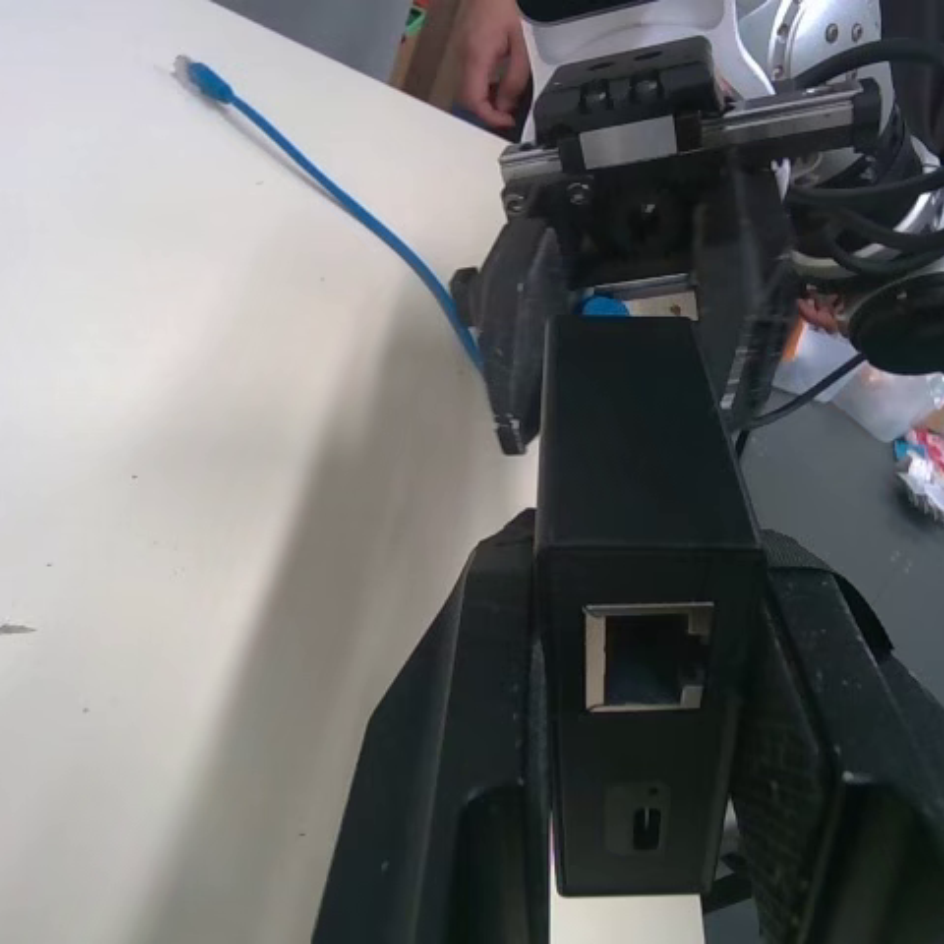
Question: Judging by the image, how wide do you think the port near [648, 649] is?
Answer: 1.1 cm or so.

